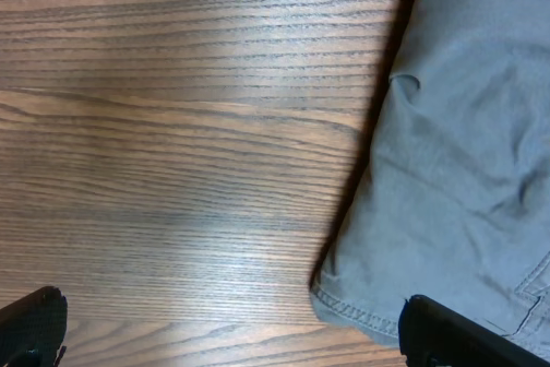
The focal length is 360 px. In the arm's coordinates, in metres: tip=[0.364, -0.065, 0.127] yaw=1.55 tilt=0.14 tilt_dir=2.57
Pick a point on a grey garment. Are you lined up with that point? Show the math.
Grey garment: at (461, 234)
Where the gripper would land: (218, 164)
Offset right in the picture ≈ 0.161 m
Offset up in the picture ≈ -0.045 m
Picture right, in the arm's axes = (cos(yaw), sin(yaw)) = (cos(1.55), sin(1.55)) = (0.021, 1.000)
Picture up, in the arm's axes = (-sin(yaw), cos(yaw)) = (-1.000, 0.021)
Move = offset right × picture right + offset up × picture up = 0.161 × (0.021, 1.000) + (-0.045) × (-1.000, 0.021) = (0.048, 0.160) m
Goal = tip + move = (0.364, -0.065) + (0.048, 0.160) = (0.412, 0.095) m
Distance to move = √(0.048² + 0.160²) = 0.167 m
Lined up (within 0.02 m)? 0.167 ≥ 0.02, so no
